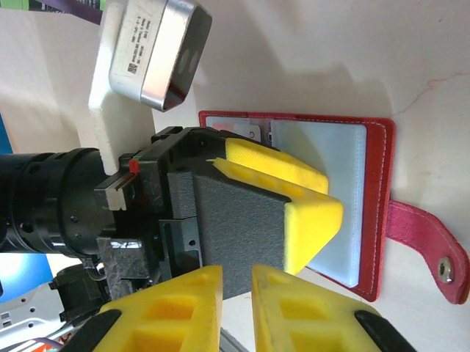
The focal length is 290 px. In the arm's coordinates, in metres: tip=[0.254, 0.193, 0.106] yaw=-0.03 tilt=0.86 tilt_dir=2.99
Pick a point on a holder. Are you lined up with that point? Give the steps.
Holder: at (378, 184)
Going straight down, the gripper lands at: (300, 241)
Error right in the image ≈ 0.004 m
Error up in the image ≈ 0.011 m
Image right, in the arm's axes = (cos(yaw), sin(yaw)) = (cos(-0.03), sin(-0.03)) = (1.000, -0.030)
Image up, in the arm's axes = (-sin(yaw), cos(yaw)) = (0.030, 1.000)
Move = error right * image right + error up * image up = 0.004 * (1.000, -0.030) + 0.011 * (0.030, 1.000) = (0.004, 0.011) m
Target = tip + move = (0.254, 0.193) + (0.004, 0.011) = (0.258, 0.204) m
Length of the move = sqrt(0.004^2 + 0.011^2) = 0.012 m
Lined up (within 0.02 m)? 0.012 < 0.02, so yes
